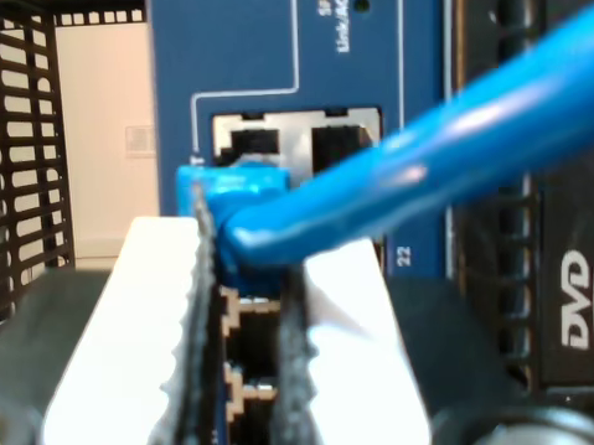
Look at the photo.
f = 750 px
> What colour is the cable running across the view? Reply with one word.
Blue
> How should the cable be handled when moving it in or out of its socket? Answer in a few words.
Grip the connector, don't yank the cable
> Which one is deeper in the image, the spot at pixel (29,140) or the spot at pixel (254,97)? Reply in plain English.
The spot at pixel (29,140) is further away.
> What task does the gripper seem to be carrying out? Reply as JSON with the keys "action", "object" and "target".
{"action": "plugging in or unplugging", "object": "cable connector", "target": "port on a panel"}
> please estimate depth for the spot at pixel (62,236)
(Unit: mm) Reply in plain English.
I'd estimate 505 millimeters.
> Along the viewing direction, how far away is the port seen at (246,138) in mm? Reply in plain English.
I'd say 119 millimeters.
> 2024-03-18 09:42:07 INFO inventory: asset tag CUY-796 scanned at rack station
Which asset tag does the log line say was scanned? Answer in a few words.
CUY-796
